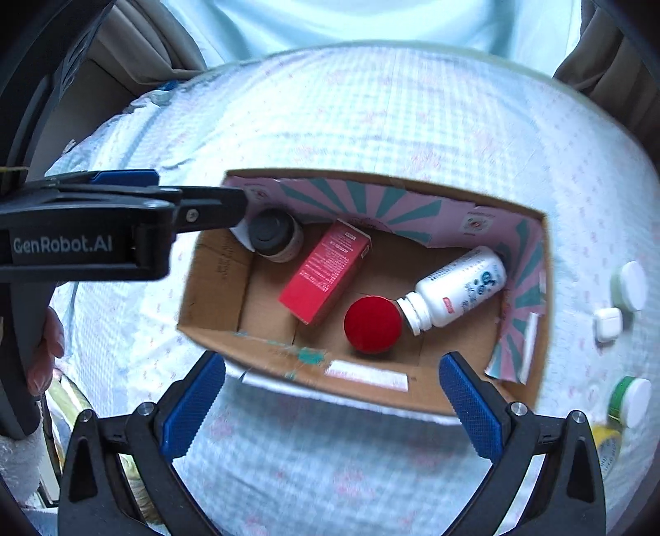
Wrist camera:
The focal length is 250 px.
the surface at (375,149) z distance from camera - 12in
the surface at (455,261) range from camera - 9in
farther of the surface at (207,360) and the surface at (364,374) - the surface at (364,374)
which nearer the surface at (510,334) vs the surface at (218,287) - the surface at (510,334)
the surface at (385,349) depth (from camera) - 9in
